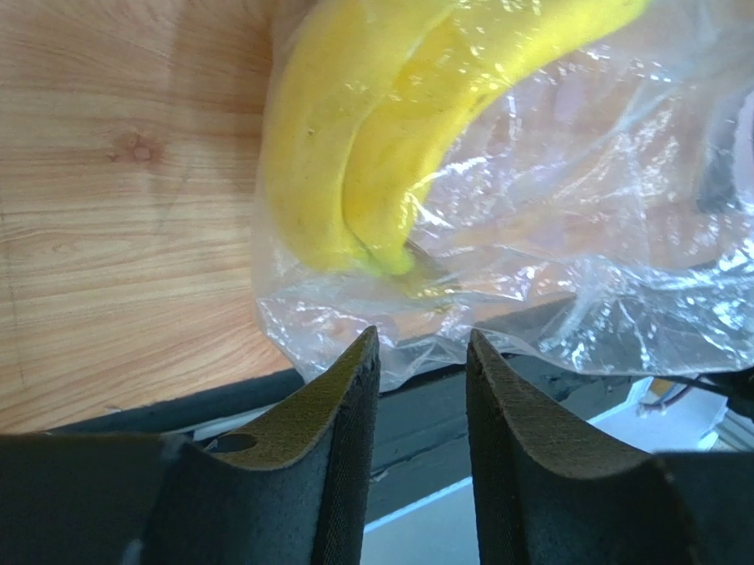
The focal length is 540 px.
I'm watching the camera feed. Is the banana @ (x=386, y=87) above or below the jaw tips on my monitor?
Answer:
above
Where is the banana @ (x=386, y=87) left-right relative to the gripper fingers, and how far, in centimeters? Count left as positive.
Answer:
1.1
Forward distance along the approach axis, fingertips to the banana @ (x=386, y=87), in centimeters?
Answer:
6.3
